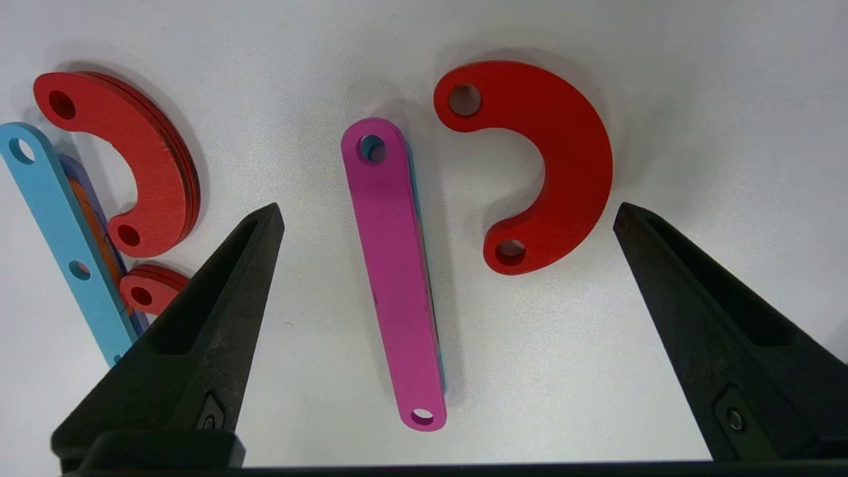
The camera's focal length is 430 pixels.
what is distance of the red C-shaped plastic curve located at 89,103 to the camera
Options: 8 centimeters | 26 centimeters | 49 centimeters | 14 centimeters
14 centimeters
Tell me if the pink strip would slide into a 5 centimeters opening without touching the sides.
Options: No | Yes
Yes
